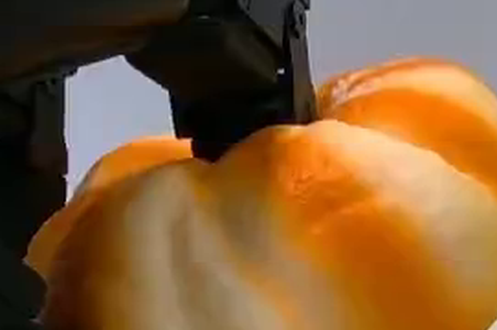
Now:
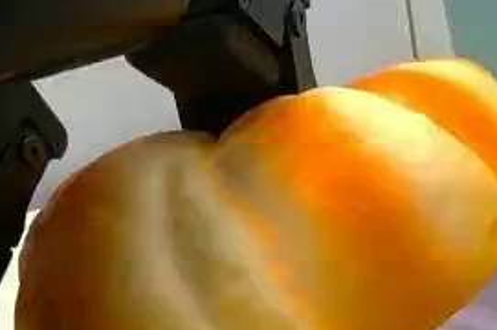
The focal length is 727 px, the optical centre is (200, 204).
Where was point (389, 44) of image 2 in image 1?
out of view
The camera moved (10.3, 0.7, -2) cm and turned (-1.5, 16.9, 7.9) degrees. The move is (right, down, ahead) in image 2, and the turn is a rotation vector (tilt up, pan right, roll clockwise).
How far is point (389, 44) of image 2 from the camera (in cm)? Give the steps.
Same point in image 1: out of view, so can't triangulate
Estimated depth: about 46.0 cm
